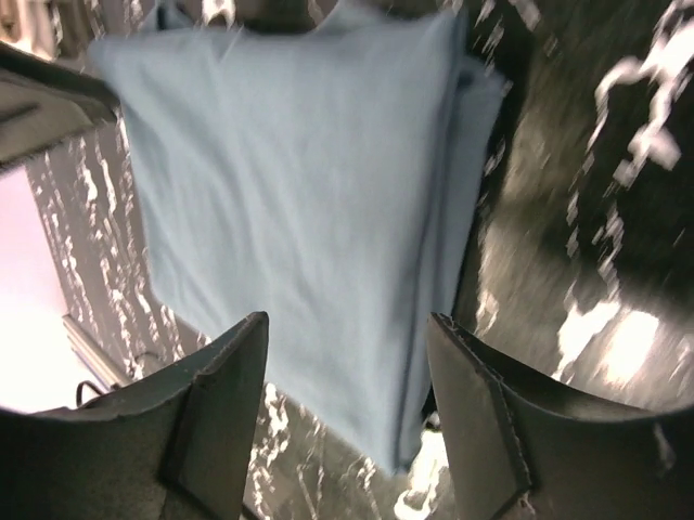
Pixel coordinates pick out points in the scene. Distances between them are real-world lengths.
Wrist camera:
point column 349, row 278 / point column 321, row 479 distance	217mm.
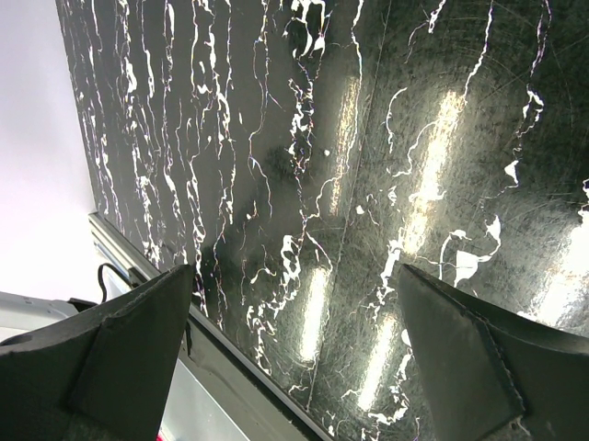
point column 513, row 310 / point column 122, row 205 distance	588mm.
